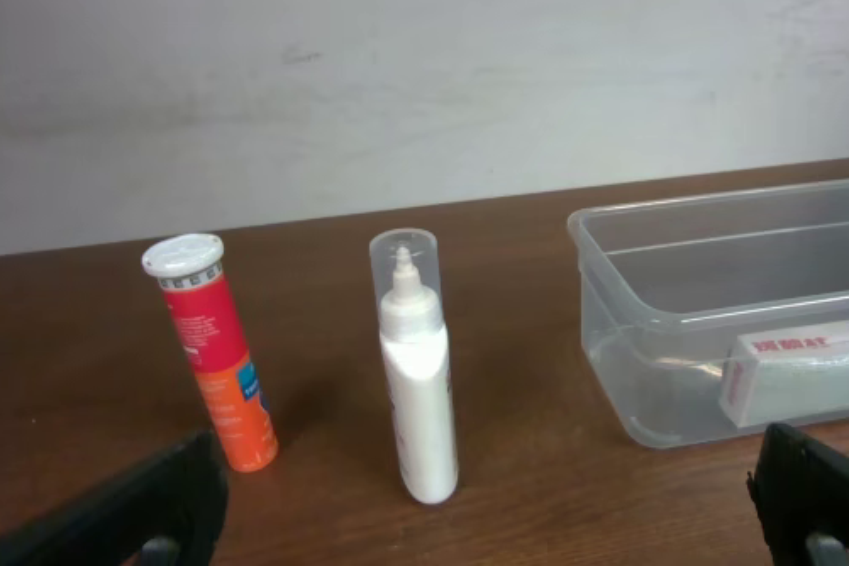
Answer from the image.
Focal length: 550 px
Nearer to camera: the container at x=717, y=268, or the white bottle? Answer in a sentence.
Measured from the camera, the closer of the container at x=717, y=268 and the white bottle is the white bottle.
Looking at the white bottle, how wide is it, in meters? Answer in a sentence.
The real-world width of the white bottle is close to 0.027 m.
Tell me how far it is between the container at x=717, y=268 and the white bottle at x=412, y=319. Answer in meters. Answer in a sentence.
The distance separating the container at x=717, y=268 and the white bottle at x=412, y=319 is roughly 0.257 m.
